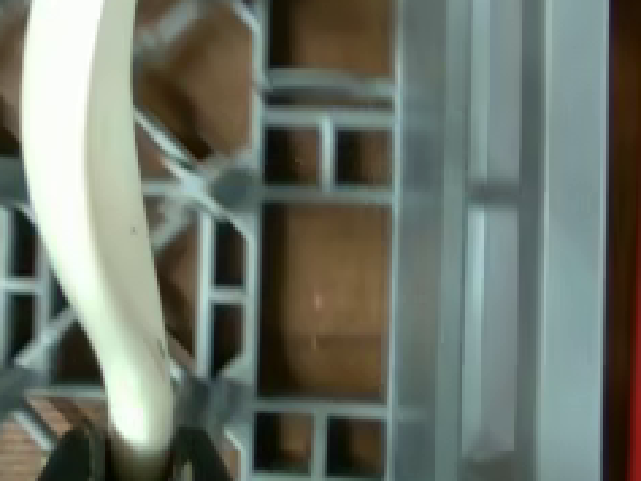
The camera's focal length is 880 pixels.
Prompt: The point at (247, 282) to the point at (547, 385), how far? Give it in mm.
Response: ~98 millimetres

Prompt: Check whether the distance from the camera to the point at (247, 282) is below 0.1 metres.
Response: no

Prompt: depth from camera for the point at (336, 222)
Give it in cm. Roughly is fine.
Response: That's 23 centimetres.

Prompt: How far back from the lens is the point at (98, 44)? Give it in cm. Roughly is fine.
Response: Depth: 9 centimetres.

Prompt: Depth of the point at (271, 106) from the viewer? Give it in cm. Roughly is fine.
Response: 22 centimetres.

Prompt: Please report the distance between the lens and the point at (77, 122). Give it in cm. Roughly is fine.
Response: Close to 9 centimetres.

